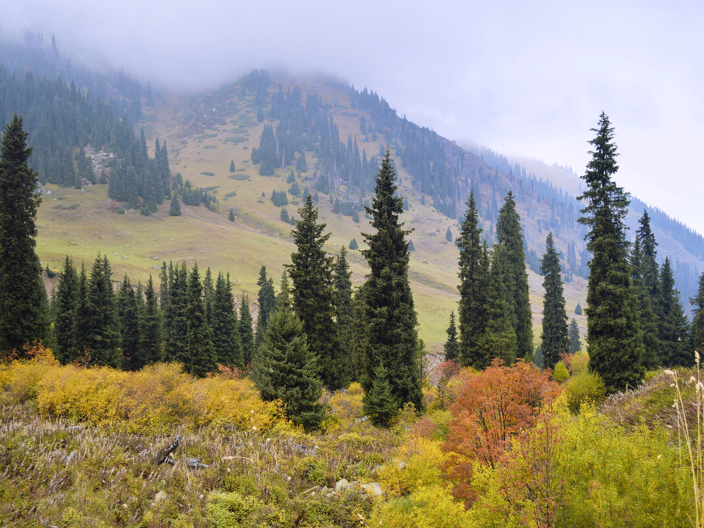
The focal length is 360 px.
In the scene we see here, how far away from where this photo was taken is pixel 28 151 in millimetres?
29381

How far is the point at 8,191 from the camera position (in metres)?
27.8

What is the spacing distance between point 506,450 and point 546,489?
79.7 inches

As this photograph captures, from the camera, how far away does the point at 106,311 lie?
38.8 meters

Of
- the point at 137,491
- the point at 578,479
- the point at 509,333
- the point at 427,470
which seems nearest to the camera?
the point at 578,479

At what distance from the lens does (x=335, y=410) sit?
902 inches

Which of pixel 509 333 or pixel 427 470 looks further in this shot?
pixel 509 333

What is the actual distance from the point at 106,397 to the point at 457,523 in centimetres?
1401

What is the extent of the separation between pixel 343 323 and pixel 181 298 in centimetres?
2157

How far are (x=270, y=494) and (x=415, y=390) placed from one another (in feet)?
44.6

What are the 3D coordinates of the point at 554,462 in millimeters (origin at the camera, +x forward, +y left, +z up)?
(7958, -4554, -4486)

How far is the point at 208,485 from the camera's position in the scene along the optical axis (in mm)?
11086

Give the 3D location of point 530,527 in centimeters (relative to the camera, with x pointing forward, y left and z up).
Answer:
(673, -340, -501)

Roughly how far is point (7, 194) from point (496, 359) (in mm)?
37234

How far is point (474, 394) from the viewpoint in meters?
14.2

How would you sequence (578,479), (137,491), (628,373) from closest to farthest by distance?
(578,479) < (137,491) < (628,373)

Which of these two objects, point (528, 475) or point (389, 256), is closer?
point (528, 475)

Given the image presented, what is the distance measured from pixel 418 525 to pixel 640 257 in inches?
1811

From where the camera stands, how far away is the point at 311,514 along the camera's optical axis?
11.0 metres

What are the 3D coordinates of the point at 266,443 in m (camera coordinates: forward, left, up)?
(14.55, 3.47, -7.30)

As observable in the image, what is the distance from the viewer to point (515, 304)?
42.6m

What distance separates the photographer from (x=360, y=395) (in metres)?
29.1

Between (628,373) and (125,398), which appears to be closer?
(125,398)
